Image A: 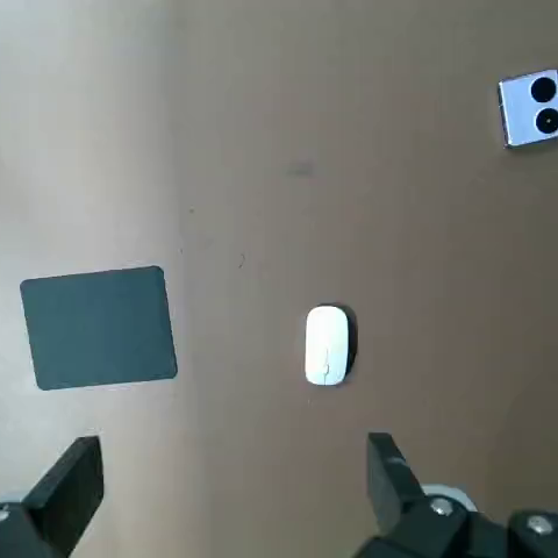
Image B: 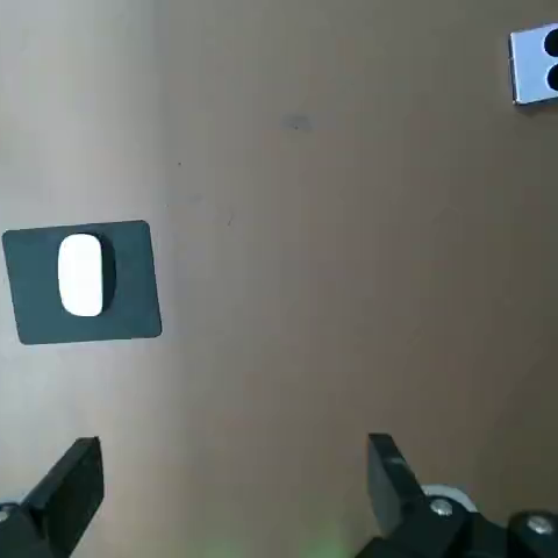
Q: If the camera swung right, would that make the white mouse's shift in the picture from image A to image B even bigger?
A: Yes
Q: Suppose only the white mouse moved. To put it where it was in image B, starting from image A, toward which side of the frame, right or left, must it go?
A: Left
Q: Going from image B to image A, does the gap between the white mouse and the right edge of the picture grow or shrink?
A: Shrink
